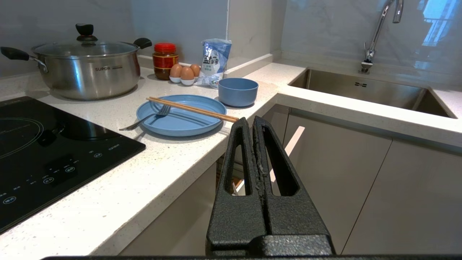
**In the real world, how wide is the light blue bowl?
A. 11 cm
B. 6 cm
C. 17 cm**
A

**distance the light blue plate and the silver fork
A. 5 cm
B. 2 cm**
A

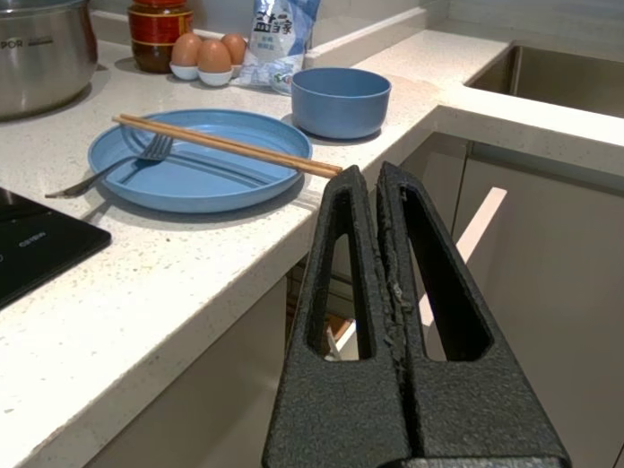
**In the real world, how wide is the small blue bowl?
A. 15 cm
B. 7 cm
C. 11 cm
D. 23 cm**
C

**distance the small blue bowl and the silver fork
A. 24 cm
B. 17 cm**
A

